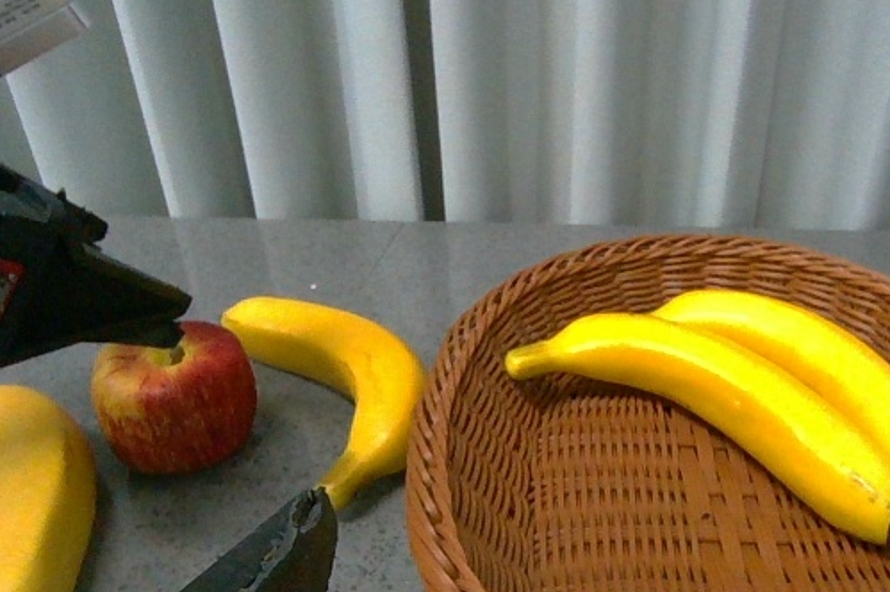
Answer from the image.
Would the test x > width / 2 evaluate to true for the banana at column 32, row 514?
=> no
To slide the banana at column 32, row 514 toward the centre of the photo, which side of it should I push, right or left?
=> left
